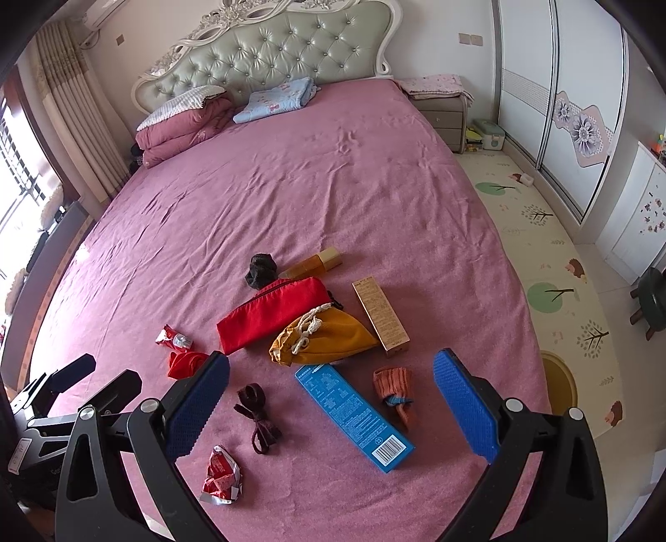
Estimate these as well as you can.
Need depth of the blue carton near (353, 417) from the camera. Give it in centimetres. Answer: Roughly 27.2 centimetres.
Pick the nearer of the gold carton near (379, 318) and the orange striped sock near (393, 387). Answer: The orange striped sock is closer.
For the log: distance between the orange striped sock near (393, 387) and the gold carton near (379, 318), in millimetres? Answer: My estimate is 101 millimetres.
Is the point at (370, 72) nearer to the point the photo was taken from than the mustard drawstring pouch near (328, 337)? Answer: no
